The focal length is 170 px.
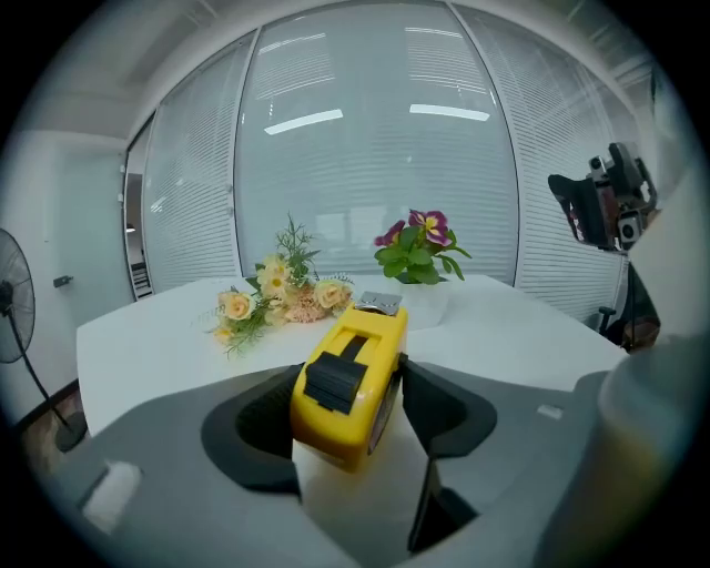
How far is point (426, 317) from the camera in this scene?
0.678 ft

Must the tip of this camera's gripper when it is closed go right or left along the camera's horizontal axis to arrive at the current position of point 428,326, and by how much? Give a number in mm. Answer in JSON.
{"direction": "right", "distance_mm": 93}

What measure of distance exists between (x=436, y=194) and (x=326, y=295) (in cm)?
49.2

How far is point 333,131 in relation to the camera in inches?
17.92

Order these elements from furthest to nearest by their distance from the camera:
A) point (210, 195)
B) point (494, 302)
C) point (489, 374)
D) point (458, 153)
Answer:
point (210, 195)
point (458, 153)
point (494, 302)
point (489, 374)

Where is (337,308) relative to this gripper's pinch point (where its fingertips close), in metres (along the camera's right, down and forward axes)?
(-0.034, -0.015, 0.138)

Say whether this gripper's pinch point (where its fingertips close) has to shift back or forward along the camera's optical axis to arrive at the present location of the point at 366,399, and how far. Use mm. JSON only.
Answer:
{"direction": "back", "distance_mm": 50}

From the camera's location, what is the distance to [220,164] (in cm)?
52.2

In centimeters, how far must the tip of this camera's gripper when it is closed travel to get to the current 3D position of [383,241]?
14.2

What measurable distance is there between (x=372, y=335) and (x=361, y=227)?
49.7 centimetres

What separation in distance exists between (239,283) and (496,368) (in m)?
0.695

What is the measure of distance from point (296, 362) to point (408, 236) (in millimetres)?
184

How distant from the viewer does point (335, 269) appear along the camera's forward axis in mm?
587

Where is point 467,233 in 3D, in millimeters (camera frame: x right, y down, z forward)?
(375, -167, 485)

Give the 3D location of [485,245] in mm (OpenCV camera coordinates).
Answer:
(448, -130, 483)

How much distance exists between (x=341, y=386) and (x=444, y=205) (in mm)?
585

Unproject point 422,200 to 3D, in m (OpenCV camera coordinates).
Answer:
(0.215, -0.267, 0.482)

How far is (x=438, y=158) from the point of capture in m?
0.434

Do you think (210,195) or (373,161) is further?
(210,195)

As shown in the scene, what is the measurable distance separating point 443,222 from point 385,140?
1.553ft

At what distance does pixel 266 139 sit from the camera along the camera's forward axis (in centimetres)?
48.4

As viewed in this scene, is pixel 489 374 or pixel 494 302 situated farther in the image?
pixel 494 302

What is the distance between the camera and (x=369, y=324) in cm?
9.0

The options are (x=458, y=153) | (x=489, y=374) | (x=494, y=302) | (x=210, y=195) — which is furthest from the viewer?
(x=210, y=195)

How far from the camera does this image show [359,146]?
461 mm

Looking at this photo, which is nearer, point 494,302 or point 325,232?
point 494,302

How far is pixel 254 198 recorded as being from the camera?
553 millimetres
